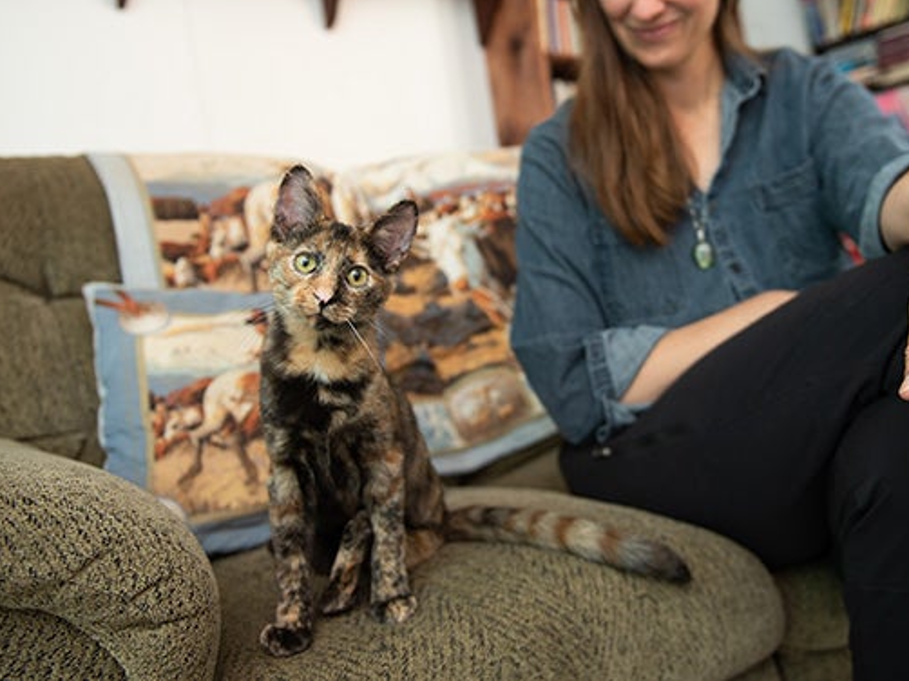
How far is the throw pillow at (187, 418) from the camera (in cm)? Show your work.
Endpoints: (209, 289), (209, 555)
Physical size: about 35.8 cm
Apparent size = 555 - 289 = 266 px
Focal length: about 850 px
Depth = focal length * physical size / apparent size = 850 * 35.8 / 266 = 114.4 cm
